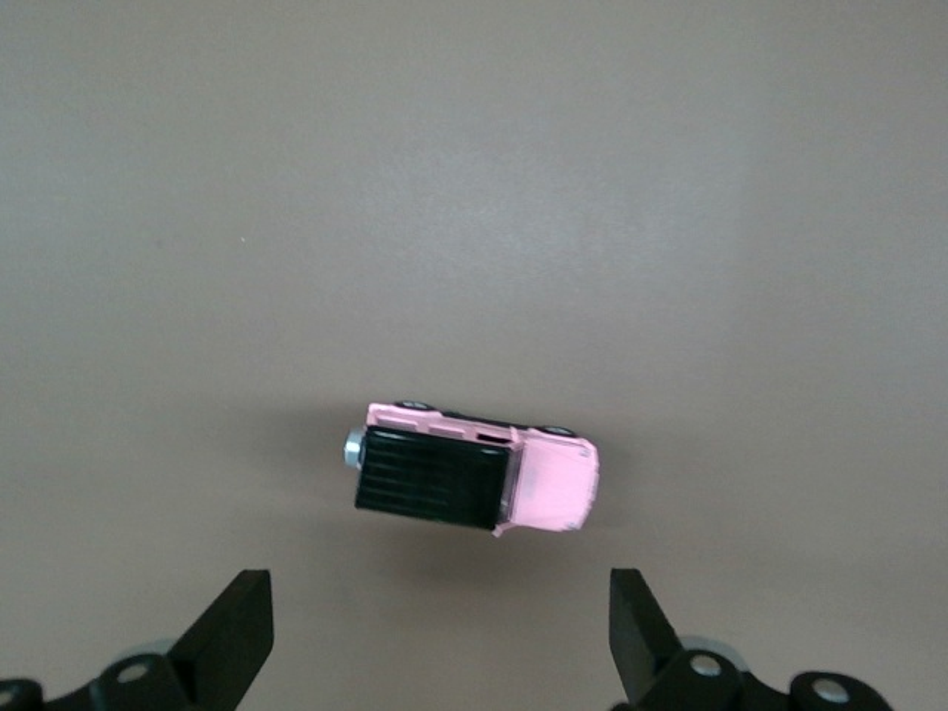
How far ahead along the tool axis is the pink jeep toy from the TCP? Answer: Approx. 113 mm.
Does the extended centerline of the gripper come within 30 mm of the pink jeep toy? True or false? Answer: true
